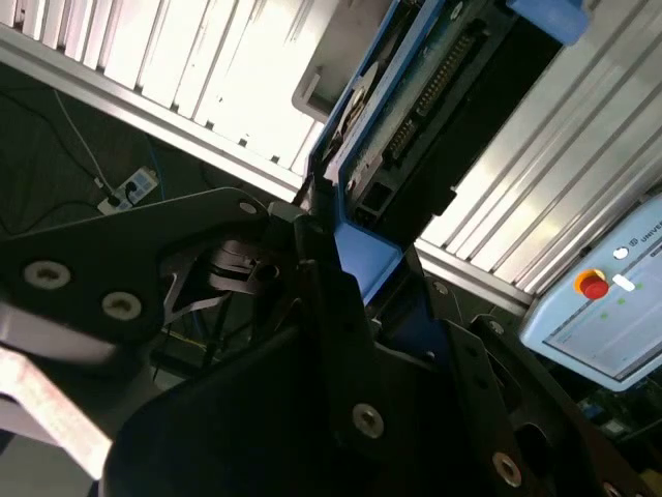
depth of the spot at (500,159) relative to the disk at (434,114), how much more
Tell me briefly.

The front-to-back separation from the disk at (434,114) back to the spot at (500,159) is 36.6 centimeters.

What is the distance between the camera and the spot at (269,31)? Tell me briefly.

The range from the camera to the spot at (269,31) is 40.2 centimeters.

Estimate how far from the lens the spot at (593,237) is. Tell me briefly.

From the lens, the spot at (593,237) is about 51.9 centimeters away.

